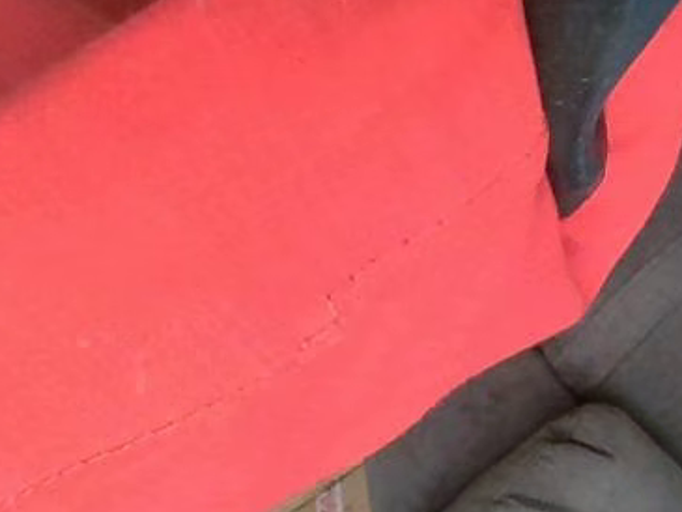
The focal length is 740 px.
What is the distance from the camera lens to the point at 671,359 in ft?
2.111

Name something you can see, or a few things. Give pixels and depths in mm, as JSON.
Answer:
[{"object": "red fabric", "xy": [154, 312], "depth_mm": 66}]

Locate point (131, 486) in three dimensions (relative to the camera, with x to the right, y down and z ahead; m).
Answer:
(-0.022, 0.024, 0.082)

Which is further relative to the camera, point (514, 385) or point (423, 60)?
point (514, 385)

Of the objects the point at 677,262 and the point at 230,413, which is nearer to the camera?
the point at 230,413

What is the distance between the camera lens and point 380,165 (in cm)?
6.3

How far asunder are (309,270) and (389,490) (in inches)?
27.77

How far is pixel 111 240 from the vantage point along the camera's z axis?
0.203 feet

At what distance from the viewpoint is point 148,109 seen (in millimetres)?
58

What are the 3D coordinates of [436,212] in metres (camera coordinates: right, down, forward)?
(0.009, -0.004, 0.068)

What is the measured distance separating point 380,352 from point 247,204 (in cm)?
2.8

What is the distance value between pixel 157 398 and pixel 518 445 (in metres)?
0.643

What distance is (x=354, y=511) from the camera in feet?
3.250

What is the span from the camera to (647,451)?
629 millimetres

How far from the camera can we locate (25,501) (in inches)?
3.07

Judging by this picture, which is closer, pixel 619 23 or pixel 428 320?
pixel 619 23

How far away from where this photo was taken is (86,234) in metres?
0.062
